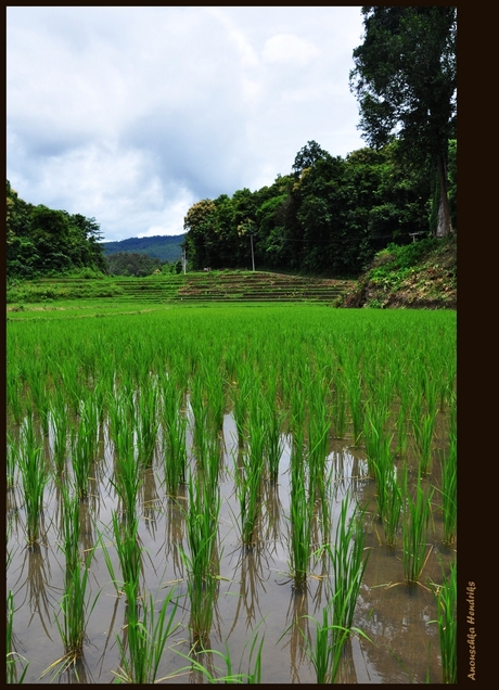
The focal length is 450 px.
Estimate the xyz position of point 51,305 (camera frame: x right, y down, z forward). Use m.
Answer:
(-10.13, -2.03, 23.23)

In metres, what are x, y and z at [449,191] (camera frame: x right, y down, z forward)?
(10.16, -7.79, 23.05)

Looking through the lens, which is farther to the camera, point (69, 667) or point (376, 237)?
point (376, 237)

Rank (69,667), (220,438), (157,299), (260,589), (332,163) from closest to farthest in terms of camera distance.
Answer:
(69,667) < (260,589) < (220,438) < (157,299) < (332,163)

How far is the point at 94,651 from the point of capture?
118 centimetres

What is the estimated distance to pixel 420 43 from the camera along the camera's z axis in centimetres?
1545

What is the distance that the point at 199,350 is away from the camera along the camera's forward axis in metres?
5.41

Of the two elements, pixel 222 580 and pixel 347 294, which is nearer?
pixel 222 580

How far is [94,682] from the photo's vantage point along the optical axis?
1.09 meters

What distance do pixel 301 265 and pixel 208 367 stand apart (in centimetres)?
4013

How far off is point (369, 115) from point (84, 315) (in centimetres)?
1313

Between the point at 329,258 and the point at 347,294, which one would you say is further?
the point at 329,258

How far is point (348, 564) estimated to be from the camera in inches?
52.7

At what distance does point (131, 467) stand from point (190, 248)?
191ft

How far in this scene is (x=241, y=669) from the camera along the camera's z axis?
1.12 m

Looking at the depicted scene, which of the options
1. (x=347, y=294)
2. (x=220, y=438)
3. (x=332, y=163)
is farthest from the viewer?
(x=332, y=163)

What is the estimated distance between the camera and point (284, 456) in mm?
2750

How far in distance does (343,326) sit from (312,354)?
10.6 ft

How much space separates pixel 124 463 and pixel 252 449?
55cm

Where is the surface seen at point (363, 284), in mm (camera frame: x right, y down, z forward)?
(4766, -2507, 18906)

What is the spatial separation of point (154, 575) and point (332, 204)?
3997 cm

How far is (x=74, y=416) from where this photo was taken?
3.41m

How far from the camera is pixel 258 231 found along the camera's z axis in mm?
49469
